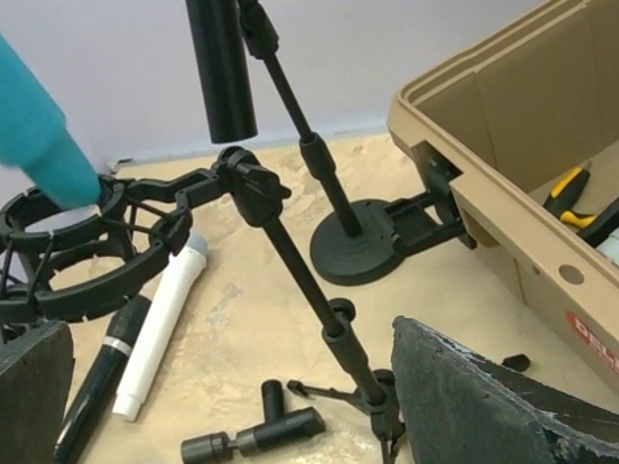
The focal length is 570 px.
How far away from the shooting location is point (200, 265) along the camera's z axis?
66.7 cm

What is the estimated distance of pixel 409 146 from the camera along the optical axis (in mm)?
423

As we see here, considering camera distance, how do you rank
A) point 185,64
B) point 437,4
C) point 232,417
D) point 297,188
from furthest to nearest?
point 185,64 > point 297,188 > point 437,4 > point 232,417

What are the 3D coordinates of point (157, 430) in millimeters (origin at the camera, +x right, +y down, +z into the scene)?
(-155, 202, 550)

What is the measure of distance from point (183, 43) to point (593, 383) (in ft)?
1.99

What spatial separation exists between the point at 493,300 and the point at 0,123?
17.10 inches

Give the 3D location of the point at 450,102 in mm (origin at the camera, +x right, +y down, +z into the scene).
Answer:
(109, -103, 476)

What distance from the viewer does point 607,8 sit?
0.48 m

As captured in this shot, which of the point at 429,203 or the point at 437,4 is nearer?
the point at 429,203

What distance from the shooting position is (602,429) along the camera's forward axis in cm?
8.1

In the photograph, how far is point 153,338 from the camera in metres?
0.60

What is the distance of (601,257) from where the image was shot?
30.1 cm

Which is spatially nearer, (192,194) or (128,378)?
(192,194)

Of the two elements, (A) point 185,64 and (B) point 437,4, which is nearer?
(B) point 437,4

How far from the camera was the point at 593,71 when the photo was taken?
1.656ft

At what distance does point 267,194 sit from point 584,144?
1.311 feet

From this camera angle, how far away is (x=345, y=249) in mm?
598

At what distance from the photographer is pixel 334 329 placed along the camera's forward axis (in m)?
0.35

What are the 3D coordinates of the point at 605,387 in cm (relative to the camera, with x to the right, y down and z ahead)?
(21.2, 11.3, 43.3)

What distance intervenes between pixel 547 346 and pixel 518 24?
0.25 meters

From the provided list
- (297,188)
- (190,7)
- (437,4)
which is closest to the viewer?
(190,7)

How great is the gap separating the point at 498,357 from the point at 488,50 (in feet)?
0.80

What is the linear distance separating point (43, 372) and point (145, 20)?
715mm
